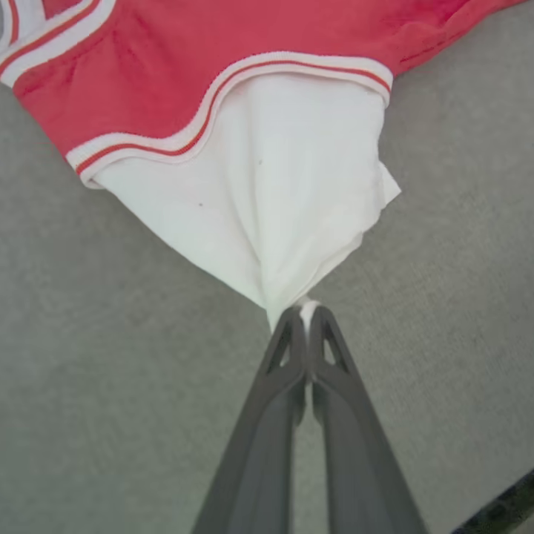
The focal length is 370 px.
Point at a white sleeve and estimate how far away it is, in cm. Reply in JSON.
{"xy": [270, 193], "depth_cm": 16.2}
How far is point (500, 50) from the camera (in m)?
0.26
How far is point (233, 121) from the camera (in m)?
0.18
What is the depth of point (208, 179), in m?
0.17
